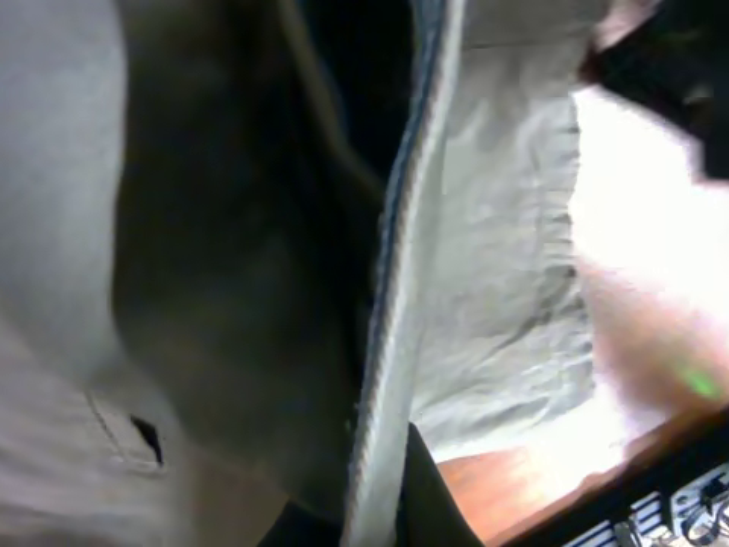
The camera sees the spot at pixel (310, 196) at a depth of twenty-three centimetres.
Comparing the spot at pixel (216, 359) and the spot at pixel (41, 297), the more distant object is the spot at pixel (216, 359).
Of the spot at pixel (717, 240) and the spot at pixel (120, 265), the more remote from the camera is the spot at pixel (717, 240).
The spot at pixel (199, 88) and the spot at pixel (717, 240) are thirty-one centimetres apart.
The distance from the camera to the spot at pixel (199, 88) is twenty centimetres.
